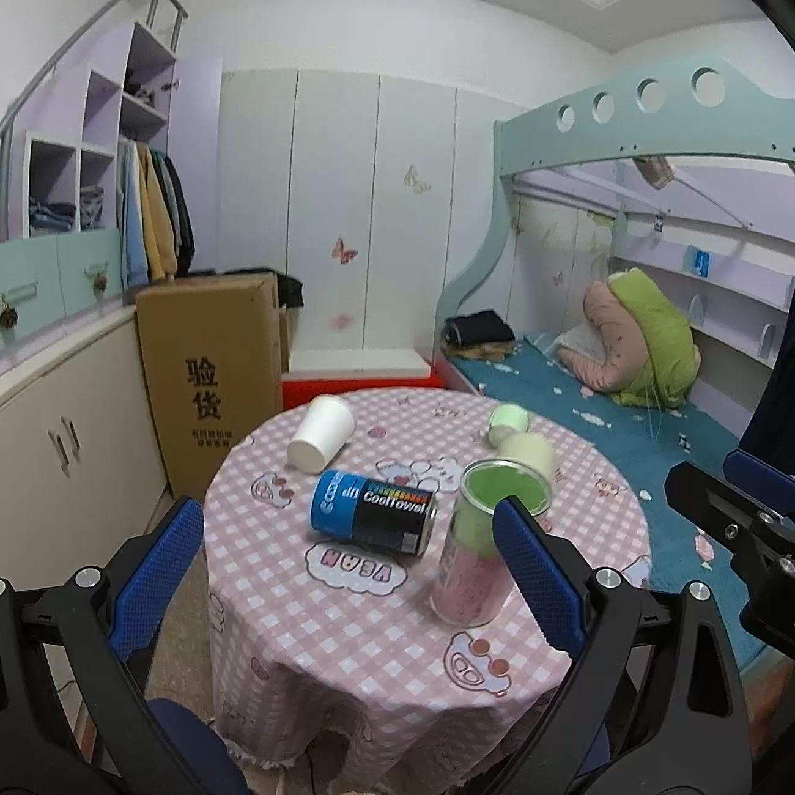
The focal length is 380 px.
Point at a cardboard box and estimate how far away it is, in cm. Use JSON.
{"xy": [210, 335], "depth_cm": 109.6}
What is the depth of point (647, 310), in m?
1.241
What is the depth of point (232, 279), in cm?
122.4
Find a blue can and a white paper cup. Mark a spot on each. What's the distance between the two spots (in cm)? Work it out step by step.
Blue can: pixel (359, 509), depth: about 32.6 cm
White paper cup: pixel (328, 423), depth: about 47.0 cm
Gap in the image plane: about 7.5 cm
Depth gap = 47.0 - 32.6 = 14.4 cm
Distance = sqrt(gap in the image plane^2 + depth gap^2) = sqrt(7.5^2 + 14.4^2) = 16.2 cm
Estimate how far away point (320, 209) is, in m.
1.615
